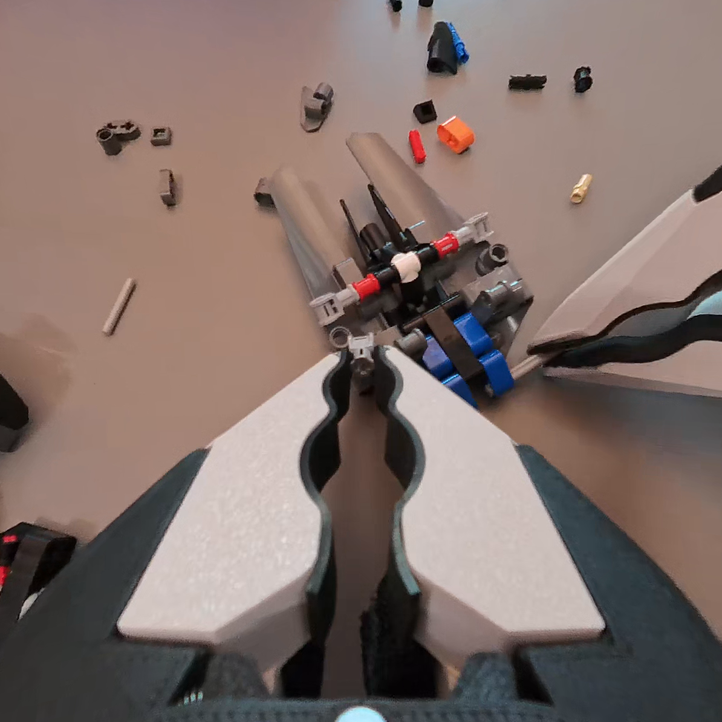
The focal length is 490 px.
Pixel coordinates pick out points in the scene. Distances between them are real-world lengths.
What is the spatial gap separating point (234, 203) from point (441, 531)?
0.176 meters

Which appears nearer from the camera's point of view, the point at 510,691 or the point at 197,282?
the point at 510,691

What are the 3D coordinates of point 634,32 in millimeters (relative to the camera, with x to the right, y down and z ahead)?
(132, -157, 250)

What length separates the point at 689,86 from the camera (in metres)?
0.236

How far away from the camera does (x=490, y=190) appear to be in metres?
0.213

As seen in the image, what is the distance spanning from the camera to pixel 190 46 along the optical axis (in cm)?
24.6

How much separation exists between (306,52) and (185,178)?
3.51 inches

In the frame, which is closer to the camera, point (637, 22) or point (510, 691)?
point (510, 691)

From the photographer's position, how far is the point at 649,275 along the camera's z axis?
0.137 meters

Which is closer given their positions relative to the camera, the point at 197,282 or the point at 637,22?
the point at 197,282

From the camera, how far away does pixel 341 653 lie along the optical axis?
0.142 metres

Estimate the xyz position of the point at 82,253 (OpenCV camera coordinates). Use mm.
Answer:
(-111, -42, 200)

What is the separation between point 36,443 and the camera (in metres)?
0.169

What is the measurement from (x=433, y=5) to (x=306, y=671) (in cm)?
29.8

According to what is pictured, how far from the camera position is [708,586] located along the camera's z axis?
149 mm

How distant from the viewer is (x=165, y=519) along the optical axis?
7.7 cm

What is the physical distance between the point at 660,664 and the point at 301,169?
209 mm
